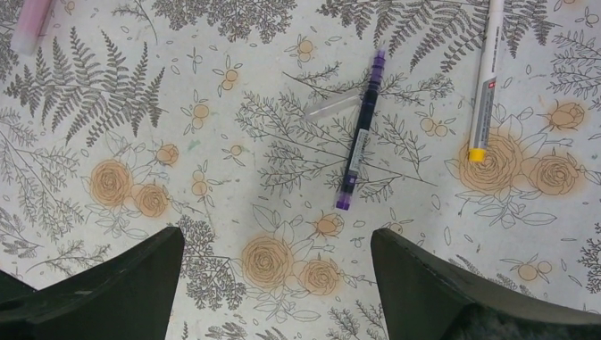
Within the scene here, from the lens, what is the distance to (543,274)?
260 millimetres

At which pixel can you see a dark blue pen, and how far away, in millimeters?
[360, 134], 274 millimeters

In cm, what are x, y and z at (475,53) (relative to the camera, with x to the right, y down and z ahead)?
(12.0, -8.0, 27.6)

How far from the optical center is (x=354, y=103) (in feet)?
0.915

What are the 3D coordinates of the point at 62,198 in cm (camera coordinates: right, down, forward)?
(-20.5, 2.4, 31.9)

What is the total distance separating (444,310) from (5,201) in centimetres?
38.2

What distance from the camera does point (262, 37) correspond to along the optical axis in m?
0.300

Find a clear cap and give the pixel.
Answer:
(329, 106)

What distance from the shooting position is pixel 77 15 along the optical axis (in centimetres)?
32.7

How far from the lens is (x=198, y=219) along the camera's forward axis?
29.8 cm

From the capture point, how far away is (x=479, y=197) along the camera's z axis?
0.269 metres

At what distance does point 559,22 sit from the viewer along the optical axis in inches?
10.59

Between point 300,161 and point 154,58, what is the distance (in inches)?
5.84

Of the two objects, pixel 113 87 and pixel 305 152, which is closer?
pixel 305 152

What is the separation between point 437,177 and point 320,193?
0.082 meters

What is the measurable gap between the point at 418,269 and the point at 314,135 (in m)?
0.195

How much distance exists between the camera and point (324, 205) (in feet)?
0.933

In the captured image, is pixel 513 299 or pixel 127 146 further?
pixel 127 146

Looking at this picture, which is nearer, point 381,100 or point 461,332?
point 461,332
